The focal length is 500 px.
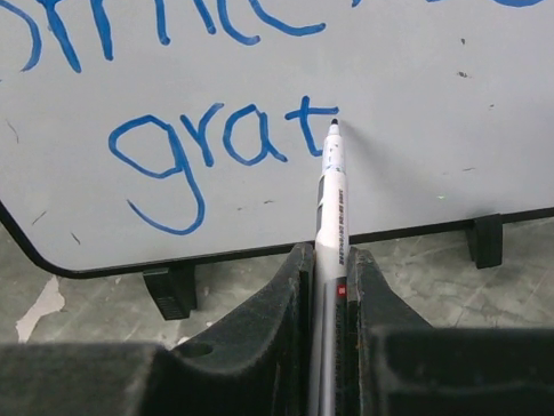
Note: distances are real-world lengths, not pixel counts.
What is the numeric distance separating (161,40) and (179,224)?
0.088 metres

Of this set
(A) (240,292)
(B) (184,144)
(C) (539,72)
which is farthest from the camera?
(A) (240,292)

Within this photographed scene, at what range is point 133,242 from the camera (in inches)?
9.83

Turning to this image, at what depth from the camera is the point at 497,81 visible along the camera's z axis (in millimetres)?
184

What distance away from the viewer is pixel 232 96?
7.76 inches

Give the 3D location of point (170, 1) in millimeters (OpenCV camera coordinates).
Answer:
(-36, -71, 176)

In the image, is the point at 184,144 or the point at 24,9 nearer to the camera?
the point at 24,9

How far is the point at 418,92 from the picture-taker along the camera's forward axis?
19.0 centimetres

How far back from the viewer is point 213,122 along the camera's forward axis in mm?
205

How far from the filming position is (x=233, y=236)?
0.244 meters

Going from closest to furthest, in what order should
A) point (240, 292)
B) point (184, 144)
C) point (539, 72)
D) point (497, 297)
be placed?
point (539, 72) < point (184, 144) < point (497, 297) < point (240, 292)

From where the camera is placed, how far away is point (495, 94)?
0.187 m

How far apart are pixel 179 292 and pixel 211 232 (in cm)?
3.5

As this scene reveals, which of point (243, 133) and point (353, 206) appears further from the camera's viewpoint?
point (353, 206)

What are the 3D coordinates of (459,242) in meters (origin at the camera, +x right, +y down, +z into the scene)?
(0.098, 0.019, 0.256)

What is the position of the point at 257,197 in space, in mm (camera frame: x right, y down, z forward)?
(-8, -5, 228)

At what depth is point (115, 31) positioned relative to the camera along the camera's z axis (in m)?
0.184

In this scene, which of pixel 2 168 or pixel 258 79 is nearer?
pixel 258 79

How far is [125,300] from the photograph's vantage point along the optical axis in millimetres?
282

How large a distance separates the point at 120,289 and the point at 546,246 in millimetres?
231

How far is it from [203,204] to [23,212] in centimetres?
8.0

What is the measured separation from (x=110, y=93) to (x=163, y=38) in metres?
0.032

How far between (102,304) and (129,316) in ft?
0.055
